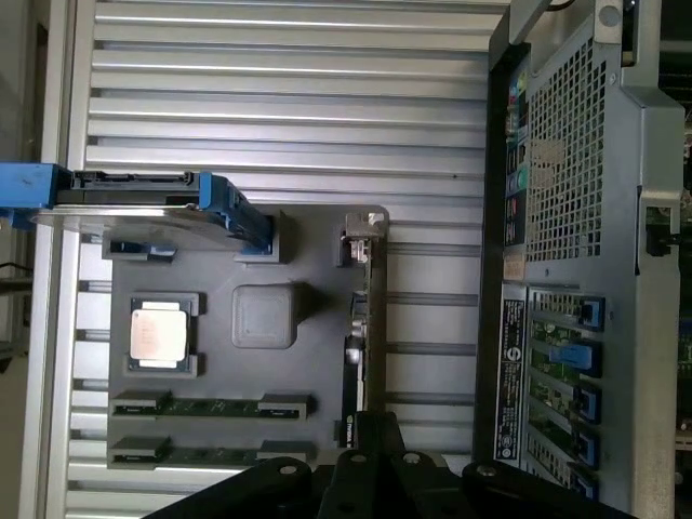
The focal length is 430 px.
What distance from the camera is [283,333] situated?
7.66 inches

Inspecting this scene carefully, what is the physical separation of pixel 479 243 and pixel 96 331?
12.56 inches

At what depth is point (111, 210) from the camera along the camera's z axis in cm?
19.1

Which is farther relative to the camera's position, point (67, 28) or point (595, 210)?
point (67, 28)

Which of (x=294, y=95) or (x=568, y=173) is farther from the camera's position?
(x=294, y=95)

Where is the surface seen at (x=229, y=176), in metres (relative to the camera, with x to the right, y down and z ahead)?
(-0.094, -0.072, 0.346)

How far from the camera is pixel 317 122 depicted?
13.73 inches

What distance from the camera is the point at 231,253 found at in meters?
0.337

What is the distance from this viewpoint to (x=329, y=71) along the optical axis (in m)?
0.349

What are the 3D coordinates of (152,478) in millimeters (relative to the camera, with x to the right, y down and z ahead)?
(-154, 172, 339)

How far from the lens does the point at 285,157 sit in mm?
346

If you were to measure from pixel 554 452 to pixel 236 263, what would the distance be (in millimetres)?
259

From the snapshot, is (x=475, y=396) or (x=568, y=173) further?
(x=475, y=396)

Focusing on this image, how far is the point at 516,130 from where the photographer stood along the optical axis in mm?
306

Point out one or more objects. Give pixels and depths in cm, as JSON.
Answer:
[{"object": "gpu", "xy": [362, 323], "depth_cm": 26.4}]

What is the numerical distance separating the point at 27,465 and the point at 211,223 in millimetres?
298

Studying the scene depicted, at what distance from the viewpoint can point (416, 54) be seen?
348 mm

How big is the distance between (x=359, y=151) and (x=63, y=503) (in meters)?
0.371
